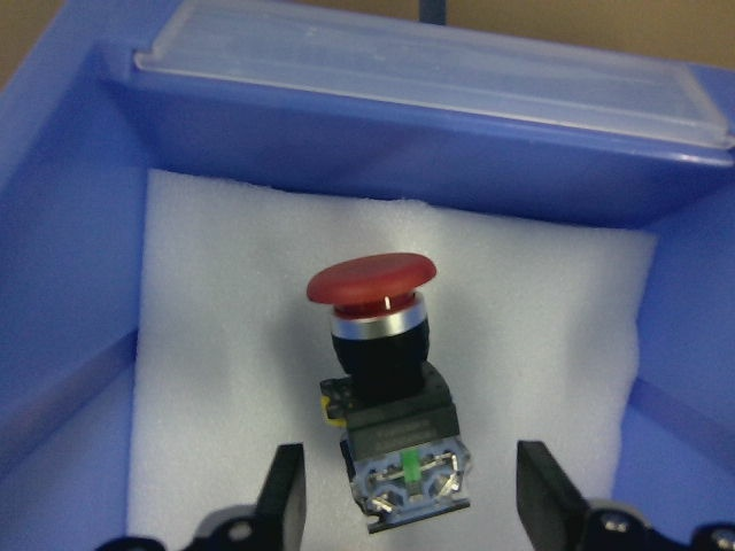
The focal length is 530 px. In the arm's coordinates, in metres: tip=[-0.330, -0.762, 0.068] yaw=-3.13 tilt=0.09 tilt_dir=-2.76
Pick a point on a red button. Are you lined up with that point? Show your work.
Red button: at (365, 284)
Spot straight below the gripper: (409, 467)
Error right in the picture: about -0.012 m
Error up in the picture: about 0.056 m
Picture right, in the arm's axes = (cos(yaw), sin(yaw)) = (cos(-3.13), sin(-3.13)) = (-1.000, -0.012)
Picture up, in the arm's axes = (-sin(yaw), cos(yaw)) = (0.012, -1.000)
Move = error right * picture right + error up * picture up = -0.012 * (-1.000, -0.012) + 0.056 * (0.012, -1.000) = (0.013, -0.056) m
Goal = tip + move = (-0.330, -0.762) + (0.013, -0.056) = (-0.317, -0.818) m
Length of the move = sqrt(0.013^2 + (-0.056)^2) = 0.057 m
Lined up (within 0.02 m)? 0.057 >= 0.02, so no
